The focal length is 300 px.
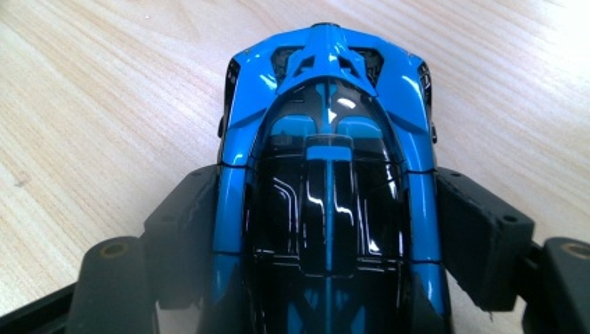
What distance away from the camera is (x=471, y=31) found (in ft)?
0.440

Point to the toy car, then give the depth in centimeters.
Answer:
(327, 188), 7.4 centimeters

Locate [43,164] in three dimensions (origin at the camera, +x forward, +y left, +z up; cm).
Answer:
(11.4, 9.6, 0.1)

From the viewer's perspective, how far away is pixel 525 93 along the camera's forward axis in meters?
0.123

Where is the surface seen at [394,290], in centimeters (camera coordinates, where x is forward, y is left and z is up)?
(7.1, -2.4, -2.9)

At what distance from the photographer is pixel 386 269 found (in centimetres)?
7.2

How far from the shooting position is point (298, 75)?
0.084 m

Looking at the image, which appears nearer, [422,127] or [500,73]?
[422,127]

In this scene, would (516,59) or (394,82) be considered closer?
(394,82)

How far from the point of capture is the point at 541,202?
107mm

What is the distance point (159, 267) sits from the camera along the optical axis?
62 mm

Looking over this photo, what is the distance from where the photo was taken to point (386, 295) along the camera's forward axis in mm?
71

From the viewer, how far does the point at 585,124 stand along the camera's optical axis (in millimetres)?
118

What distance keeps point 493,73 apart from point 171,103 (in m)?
0.134

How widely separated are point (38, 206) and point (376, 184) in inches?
4.67

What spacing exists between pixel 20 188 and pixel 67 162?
0.018 meters

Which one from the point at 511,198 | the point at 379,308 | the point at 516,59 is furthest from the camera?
the point at 516,59
